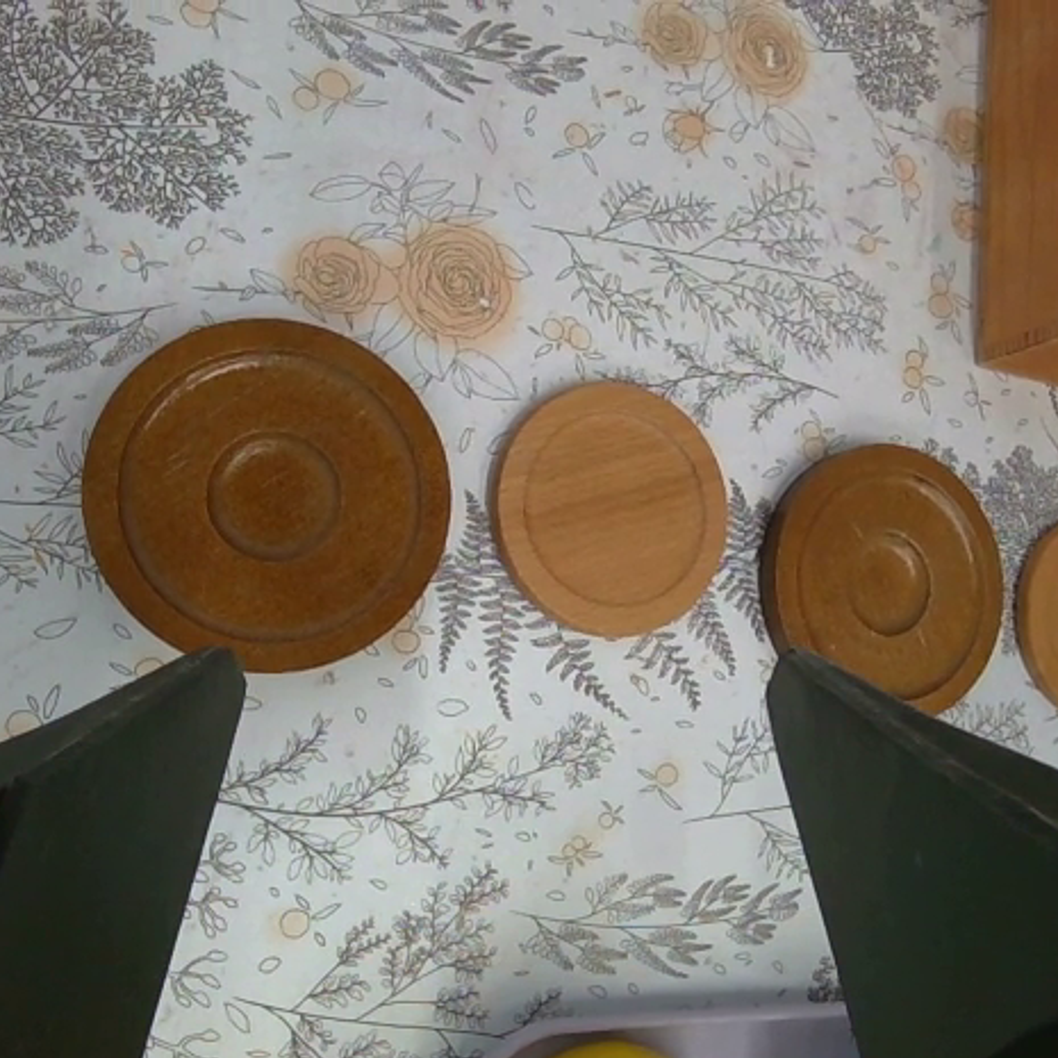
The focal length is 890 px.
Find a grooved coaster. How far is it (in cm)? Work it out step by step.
Position in the image: (269, 467)
Endpoints: (91, 441), (442, 546)
Size in the image = √((442 - 91)² + (546 - 441)²) = 366 px
True size ≈ 10.7 cm
Depth = focal length · true size / size in the image = 890 · 10.7 / 366 = 26.0 cm
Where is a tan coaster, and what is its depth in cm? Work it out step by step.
Position in the image: (613, 494)
Endpoints: (610, 383), (610, 635)
Size in the image = 635 - 383 = 252 px
True size ≈ 8.9 cm
Depth = focal length · true size / size in the image = 890 · 8.9 / 252 = 31.4 cm
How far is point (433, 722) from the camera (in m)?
0.291
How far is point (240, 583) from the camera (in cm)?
26.6
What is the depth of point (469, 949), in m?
0.288
